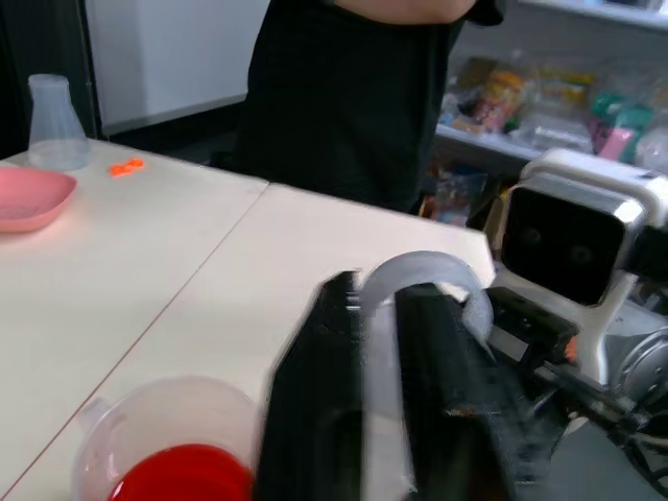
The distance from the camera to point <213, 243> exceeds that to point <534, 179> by 15.4 inches.
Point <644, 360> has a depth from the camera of 8.5 inches.
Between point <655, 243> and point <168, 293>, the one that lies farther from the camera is point <168, 293>.
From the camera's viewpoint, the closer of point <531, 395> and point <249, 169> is point <531, 395>.
